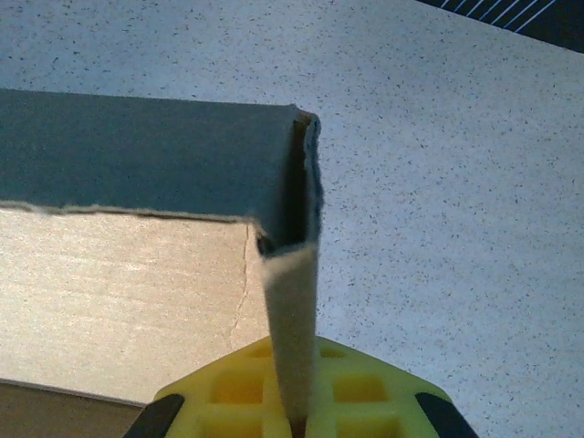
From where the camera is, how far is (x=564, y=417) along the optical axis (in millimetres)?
396

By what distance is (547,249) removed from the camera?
42.3 centimetres

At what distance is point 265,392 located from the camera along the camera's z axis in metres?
0.065

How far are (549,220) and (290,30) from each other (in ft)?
1.241

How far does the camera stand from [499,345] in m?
0.389

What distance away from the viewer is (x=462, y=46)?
1.426ft

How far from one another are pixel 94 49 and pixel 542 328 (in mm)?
556

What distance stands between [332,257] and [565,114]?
0.375 metres

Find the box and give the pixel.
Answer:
(119, 292)

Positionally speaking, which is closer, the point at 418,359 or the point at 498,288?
the point at 418,359

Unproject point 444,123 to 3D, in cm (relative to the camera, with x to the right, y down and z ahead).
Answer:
(17.6, -11.5, 41.2)

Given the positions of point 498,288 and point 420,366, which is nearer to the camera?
point 420,366

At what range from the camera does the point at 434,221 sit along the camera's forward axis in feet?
1.284

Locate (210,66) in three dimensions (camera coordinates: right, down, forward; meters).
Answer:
(-0.083, -0.156, 0.355)

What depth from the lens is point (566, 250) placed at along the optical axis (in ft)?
1.410

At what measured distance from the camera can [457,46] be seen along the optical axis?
1.420 ft

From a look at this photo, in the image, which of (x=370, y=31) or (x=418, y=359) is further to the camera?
(x=370, y=31)

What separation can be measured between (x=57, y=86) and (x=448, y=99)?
1.341 feet
